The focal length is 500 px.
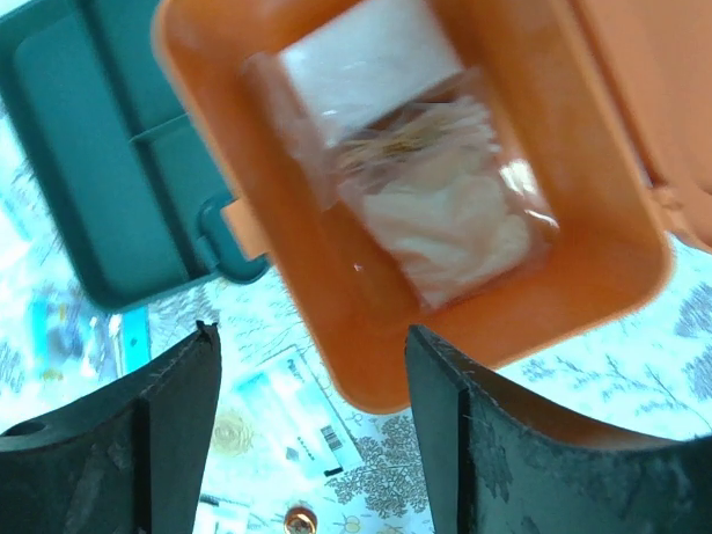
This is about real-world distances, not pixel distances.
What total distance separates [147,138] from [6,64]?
116mm

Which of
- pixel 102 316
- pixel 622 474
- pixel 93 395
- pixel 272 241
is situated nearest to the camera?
pixel 622 474

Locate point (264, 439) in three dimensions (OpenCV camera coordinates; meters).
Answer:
(-0.072, 0.134, 0.382)

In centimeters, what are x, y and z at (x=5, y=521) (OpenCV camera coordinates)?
(-3.7, 2.7, 4.9)

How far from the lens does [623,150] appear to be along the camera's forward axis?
21.3 cm

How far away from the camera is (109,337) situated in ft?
1.220

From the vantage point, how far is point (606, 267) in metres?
0.263

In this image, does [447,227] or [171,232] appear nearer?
[447,227]

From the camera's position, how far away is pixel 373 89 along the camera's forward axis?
0.309 meters

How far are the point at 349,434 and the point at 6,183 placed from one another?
12.80 inches

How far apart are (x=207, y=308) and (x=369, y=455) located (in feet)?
0.541

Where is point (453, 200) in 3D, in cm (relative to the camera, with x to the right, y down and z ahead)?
(5.9, -4.1, 31.7)

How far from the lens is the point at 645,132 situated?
0.705ft

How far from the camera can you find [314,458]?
38.1cm

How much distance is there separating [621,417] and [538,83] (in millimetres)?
238

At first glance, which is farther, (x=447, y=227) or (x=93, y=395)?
(x=447, y=227)

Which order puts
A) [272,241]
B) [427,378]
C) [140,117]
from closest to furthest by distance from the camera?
[427,378], [272,241], [140,117]

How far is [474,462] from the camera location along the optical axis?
0.085m

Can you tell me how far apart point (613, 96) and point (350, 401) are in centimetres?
17.2

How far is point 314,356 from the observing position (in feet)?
1.205

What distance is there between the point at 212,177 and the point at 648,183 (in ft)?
0.850

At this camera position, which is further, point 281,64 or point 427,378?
point 281,64

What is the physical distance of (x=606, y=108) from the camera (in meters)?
0.212
